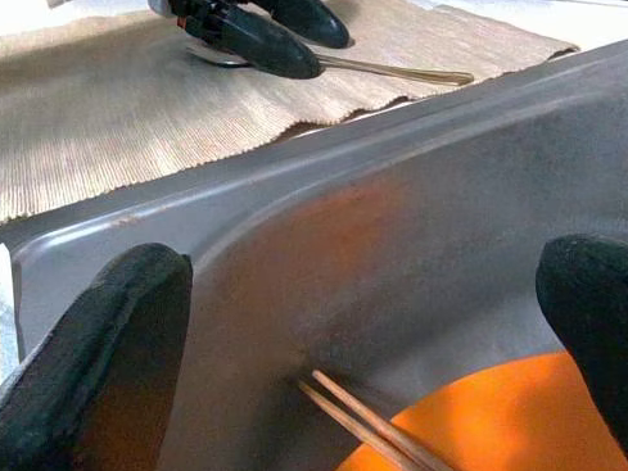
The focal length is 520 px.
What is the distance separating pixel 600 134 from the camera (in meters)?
0.289

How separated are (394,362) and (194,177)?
0.149 meters

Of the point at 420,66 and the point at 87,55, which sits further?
the point at 87,55

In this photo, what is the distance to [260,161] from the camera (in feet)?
0.770

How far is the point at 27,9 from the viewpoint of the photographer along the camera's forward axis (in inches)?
19.45

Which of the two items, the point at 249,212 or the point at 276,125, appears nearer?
the point at 249,212

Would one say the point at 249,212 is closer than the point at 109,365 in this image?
No

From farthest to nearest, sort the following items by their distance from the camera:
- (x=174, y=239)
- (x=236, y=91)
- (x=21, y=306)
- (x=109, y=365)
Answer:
1. (x=236, y=91)
2. (x=174, y=239)
3. (x=21, y=306)
4. (x=109, y=365)

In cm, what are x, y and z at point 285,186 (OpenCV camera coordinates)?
(-1.2, -2.2, 22.1)

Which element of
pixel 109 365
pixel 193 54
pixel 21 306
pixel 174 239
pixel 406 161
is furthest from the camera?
pixel 193 54

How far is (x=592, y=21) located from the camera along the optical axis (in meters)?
0.364

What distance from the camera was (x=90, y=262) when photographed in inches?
7.28

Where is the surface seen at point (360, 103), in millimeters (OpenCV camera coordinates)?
(25, -72, 276)

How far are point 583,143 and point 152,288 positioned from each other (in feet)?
0.927

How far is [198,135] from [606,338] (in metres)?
0.218

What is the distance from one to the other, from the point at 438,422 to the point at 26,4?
531 mm

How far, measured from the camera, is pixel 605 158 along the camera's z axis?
0.296 metres

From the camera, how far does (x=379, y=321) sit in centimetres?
28.2

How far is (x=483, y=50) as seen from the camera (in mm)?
328

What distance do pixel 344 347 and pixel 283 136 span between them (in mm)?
112

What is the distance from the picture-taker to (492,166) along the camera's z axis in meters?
0.274

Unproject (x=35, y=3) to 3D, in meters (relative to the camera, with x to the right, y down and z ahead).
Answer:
(-0.276, -0.230, 0.505)

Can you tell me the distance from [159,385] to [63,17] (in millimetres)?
495
